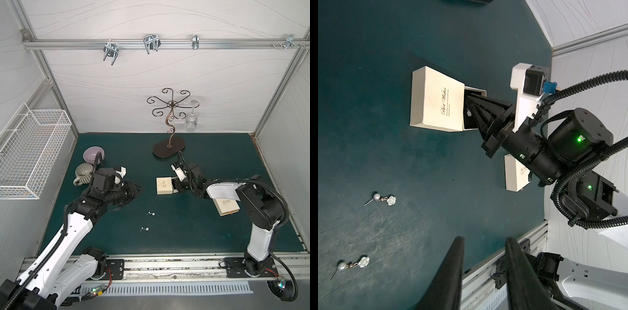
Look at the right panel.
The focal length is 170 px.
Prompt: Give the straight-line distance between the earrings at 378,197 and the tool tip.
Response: That's about 196 mm.

